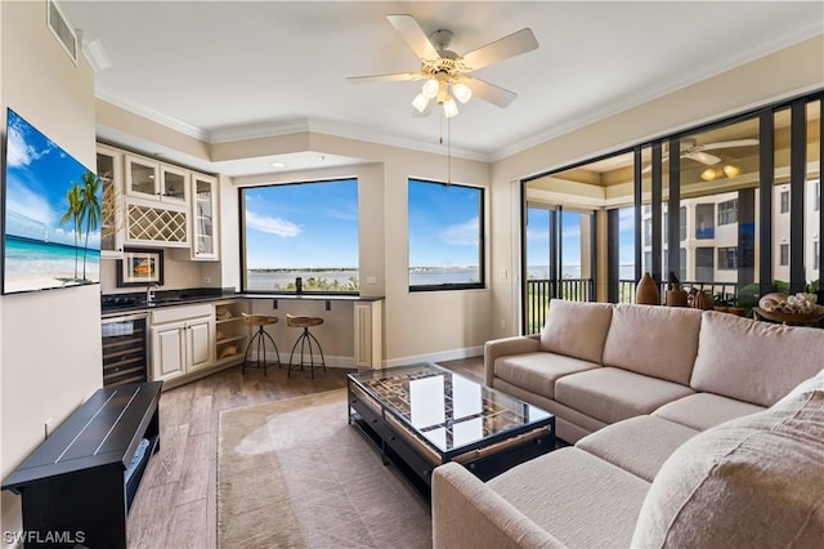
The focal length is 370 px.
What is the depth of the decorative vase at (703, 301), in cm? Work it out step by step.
Edges: (691, 299), (713, 299)
True size ≈ 17.8 cm
Apparent size = 713 - 691 = 22 px
Depth = focal length · true size / apparent size = 370 · 17.8 / 22 = 299.4 cm
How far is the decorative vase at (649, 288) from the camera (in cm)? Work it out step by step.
Edges: (648, 271), (648, 305)
True size ≈ 29.2 cm
Apparent size = 305 - 271 = 34 px
Depth = focal length · true size / apparent size = 370 · 29.2 / 34 = 317.8 cm
